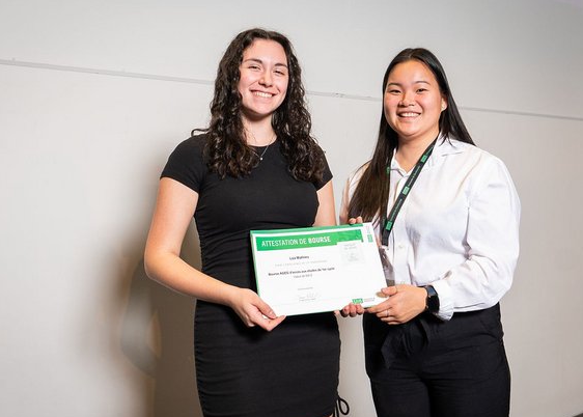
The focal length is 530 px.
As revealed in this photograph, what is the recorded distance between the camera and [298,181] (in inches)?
56.0

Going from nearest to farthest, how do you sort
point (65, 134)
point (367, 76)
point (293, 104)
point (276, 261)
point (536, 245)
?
point (276, 261)
point (293, 104)
point (65, 134)
point (367, 76)
point (536, 245)

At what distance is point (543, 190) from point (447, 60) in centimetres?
103

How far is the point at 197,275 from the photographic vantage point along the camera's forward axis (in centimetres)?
123

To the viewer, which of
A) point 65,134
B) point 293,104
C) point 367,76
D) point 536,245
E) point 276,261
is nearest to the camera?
point 276,261

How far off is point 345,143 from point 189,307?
3.47 feet

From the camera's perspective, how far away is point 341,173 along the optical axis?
99.1 inches

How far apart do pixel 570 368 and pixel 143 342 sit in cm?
272

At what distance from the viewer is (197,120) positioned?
6.86 feet

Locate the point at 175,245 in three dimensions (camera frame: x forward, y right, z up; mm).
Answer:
(1298, -285, -91)

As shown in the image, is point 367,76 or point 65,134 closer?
point 65,134

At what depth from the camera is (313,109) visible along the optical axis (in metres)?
2.41

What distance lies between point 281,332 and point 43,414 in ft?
3.38

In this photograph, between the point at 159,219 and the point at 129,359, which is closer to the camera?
the point at 159,219

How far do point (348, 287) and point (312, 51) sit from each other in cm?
145

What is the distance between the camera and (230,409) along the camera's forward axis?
1271 mm

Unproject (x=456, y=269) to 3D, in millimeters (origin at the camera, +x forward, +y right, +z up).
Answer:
(1364, 424, -155)

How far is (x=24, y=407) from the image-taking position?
68.9 inches

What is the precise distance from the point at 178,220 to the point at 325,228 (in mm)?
363

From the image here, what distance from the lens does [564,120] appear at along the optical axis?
3.40 metres

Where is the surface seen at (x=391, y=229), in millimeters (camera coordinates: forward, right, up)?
(1477, 278, -59)

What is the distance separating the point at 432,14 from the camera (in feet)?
9.34

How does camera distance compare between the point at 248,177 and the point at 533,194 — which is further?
the point at 533,194
